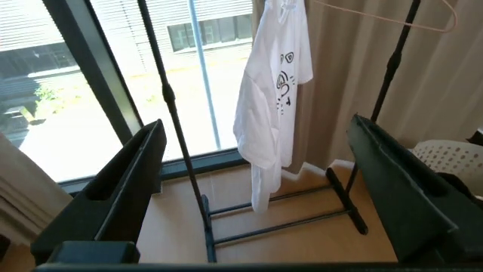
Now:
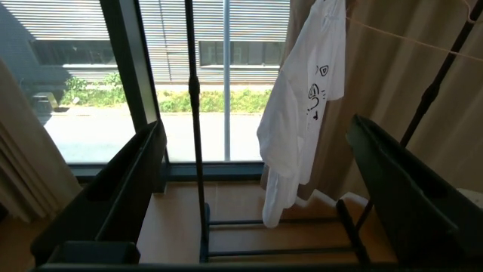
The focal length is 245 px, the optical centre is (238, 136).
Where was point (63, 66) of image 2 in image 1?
[29, 75]
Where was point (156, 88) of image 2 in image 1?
[129, 86]
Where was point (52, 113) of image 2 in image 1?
[29, 127]
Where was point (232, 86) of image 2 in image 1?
[209, 68]
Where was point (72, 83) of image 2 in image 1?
[43, 92]
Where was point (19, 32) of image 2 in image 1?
out of view
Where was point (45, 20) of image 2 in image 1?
out of view
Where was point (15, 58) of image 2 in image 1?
out of view
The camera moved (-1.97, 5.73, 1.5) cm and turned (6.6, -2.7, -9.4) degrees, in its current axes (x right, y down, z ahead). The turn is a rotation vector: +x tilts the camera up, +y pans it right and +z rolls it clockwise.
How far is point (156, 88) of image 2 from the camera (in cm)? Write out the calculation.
Match in image 1: (129, 86)
Lens distortion: small
Corrected for the turn = (129, 86) rotated by (-6.6, 2.7, 9.4) degrees = (151, 100)
Shift in y = 100 - 88 = 12 px
Pixels from centre = 100 - 136 = -36 px
Depth = (focal length * move down - pixels from centre * move ahead) / shift = (245 * 5.73 - (-36) * 1.5) / 12 = (1403.85 - (-54)) / 12 = 1457.85 / 12 = 121.5 cm
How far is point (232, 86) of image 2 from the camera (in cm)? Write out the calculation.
Match in image 1: (209, 68)
Lens distortion: small
Corrected for the turn = (209, 68) rotated by (-6.6, 2.7, 9.4) degrees = (230, 95)
Shift in y = 95 - 86 = 9 px, too small to triangulate
Depth ≈ 128.7 cm
